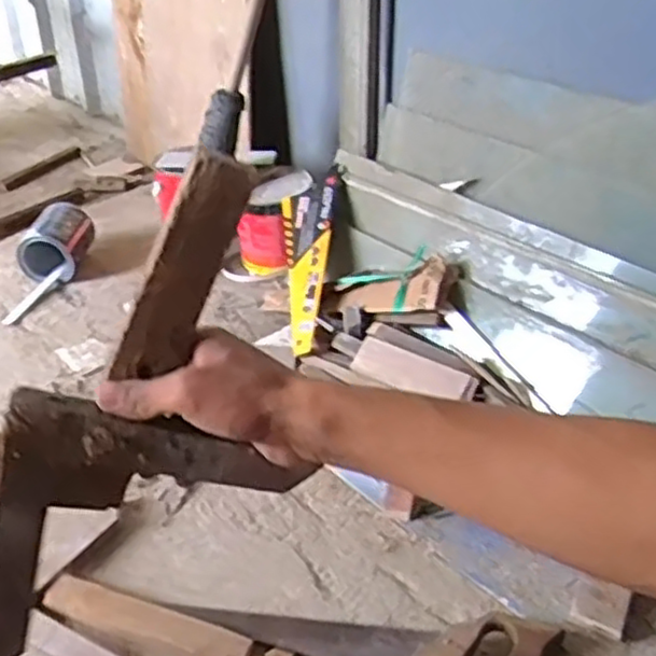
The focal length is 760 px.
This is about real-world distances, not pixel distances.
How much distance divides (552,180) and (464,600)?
0.589m

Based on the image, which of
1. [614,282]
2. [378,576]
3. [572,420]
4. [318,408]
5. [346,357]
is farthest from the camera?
[346,357]

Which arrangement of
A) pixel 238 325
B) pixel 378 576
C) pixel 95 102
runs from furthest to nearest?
1. pixel 95 102
2. pixel 238 325
3. pixel 378 576

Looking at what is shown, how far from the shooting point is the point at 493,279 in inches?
45.44

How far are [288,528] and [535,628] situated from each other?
30.5cm

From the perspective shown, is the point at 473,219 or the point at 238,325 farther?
the point at 238,325

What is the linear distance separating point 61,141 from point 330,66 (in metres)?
1.039

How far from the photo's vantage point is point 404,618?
87.1cm

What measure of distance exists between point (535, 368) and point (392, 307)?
0.741ft

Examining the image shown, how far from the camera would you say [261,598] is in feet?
2.903

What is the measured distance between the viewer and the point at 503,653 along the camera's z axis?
82.4 centimetres

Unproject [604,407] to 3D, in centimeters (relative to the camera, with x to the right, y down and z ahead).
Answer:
(36.6, 10.3, 103.1)

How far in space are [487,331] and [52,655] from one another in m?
0.685

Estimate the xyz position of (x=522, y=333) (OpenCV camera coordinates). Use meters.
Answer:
(0.276, 0.006, 1.092)

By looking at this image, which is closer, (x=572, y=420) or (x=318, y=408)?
(x=572, y=420)

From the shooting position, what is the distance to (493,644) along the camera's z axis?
2.718 feet

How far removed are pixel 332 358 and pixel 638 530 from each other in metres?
0.828

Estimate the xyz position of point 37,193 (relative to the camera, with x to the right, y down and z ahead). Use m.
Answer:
(-0.719, -0.333, 1.846)

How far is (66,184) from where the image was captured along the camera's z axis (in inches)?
73.41

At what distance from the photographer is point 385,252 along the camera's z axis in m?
1.256

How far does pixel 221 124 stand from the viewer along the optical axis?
1.329m

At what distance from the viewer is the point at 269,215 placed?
134.7 centimetres

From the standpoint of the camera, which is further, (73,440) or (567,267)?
(567,267)
